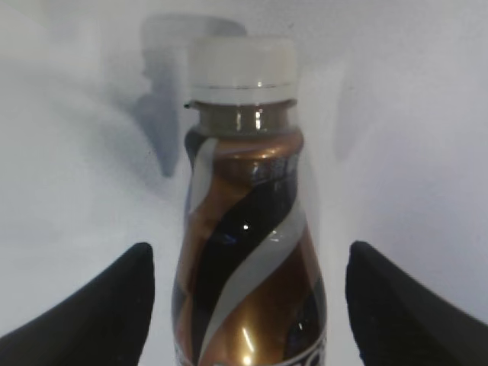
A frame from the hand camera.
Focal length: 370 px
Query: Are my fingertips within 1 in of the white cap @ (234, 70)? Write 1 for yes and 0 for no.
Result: 0
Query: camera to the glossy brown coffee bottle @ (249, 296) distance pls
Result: 4.4 in
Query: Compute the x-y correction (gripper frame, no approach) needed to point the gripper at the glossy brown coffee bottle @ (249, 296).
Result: 0.0 in to the left, 0.1 in down
